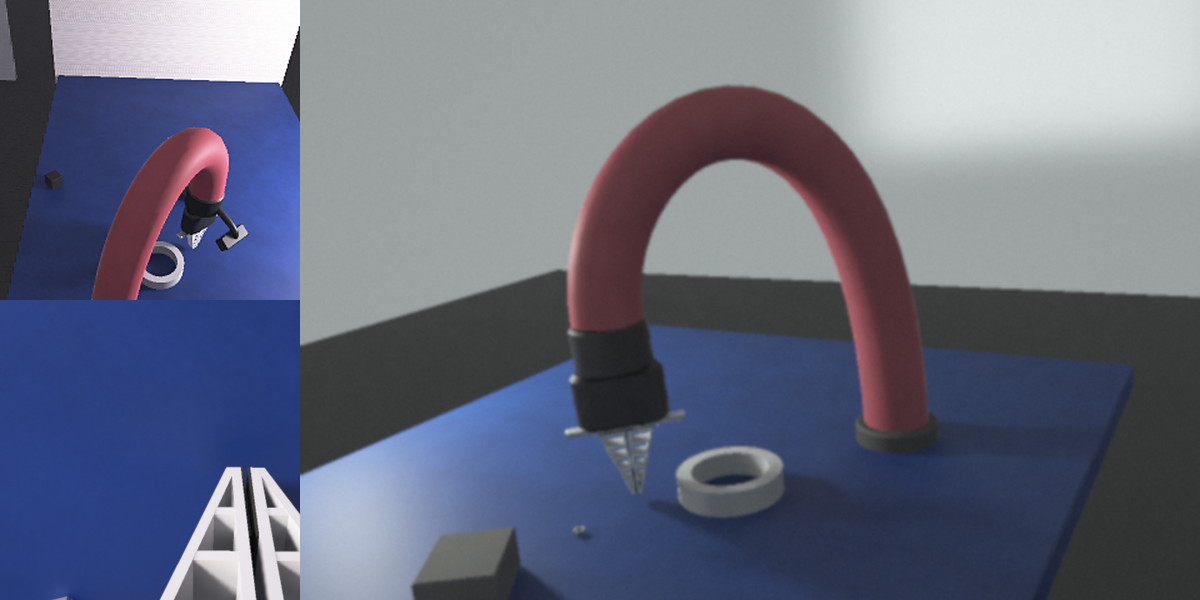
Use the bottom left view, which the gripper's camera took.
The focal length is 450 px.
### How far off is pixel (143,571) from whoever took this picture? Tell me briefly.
Close to 5.5 inches.

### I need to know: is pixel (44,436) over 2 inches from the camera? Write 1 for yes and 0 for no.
1

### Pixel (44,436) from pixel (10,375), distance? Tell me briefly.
Looks like 0.7 inches.

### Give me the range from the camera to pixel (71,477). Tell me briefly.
4.8 inches.

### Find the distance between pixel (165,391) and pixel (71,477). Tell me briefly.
Just about 1.4 inches.

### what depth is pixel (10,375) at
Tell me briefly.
It's 4.1 inches away.

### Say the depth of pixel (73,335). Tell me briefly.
Roughly 3.9 inches.

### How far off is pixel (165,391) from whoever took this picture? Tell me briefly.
I'd estimate 4.1 inches.

